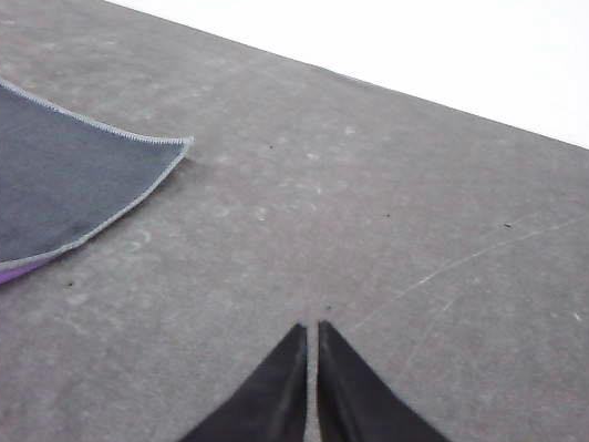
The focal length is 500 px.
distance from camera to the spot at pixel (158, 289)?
Roughly 29.0cm from the viewpoint.
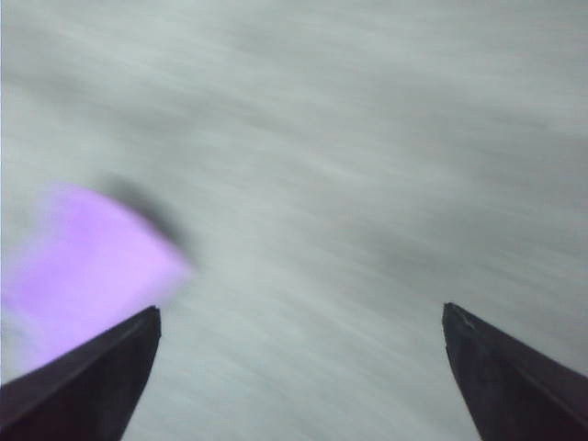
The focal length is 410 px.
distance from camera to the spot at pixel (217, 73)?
Roughly 36.2cm from the viewpoint.
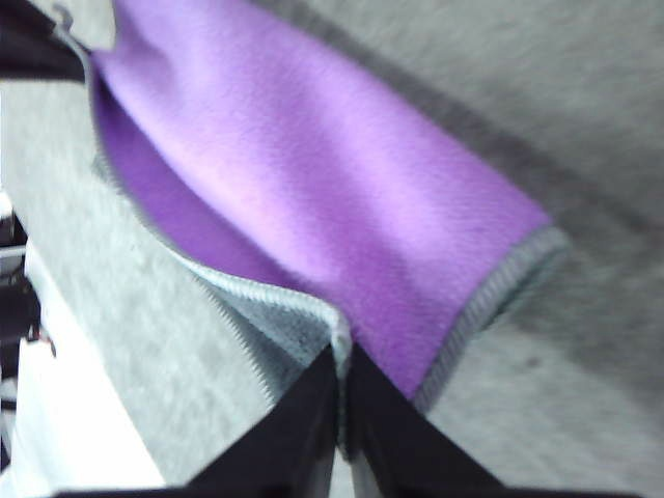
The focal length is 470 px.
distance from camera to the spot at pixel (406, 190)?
Roughly 13.8cm from the viewpoint.
